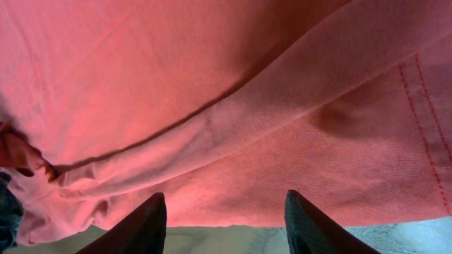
Straight-line range from the fingertips to the coral cloth located at (220, 103): 7.3 cm.
